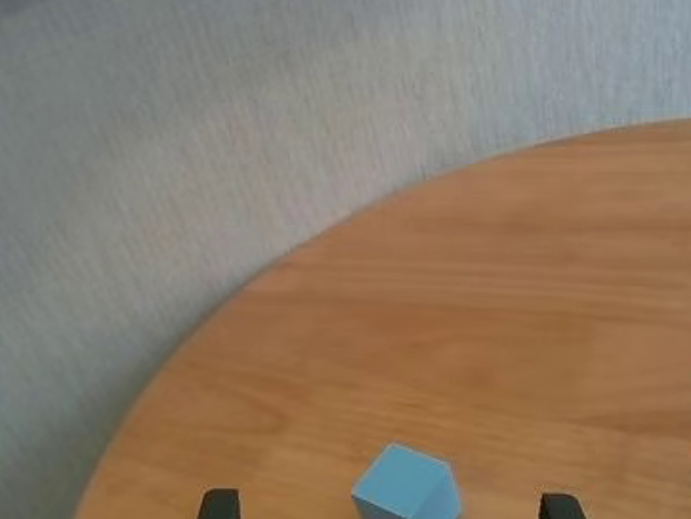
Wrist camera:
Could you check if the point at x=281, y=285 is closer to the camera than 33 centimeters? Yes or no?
No
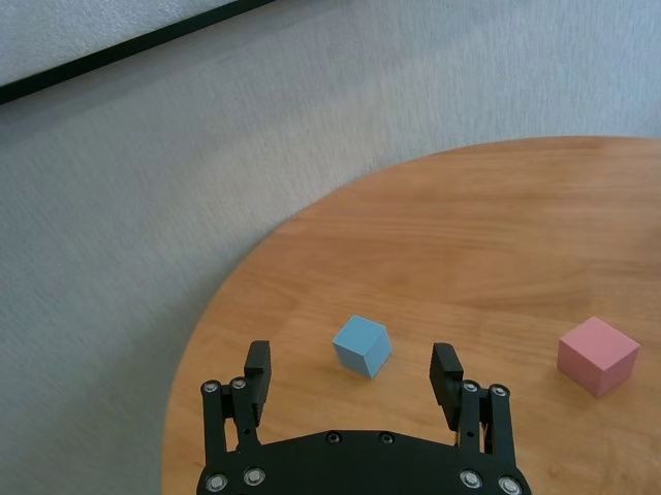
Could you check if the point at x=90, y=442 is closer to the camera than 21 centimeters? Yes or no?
No
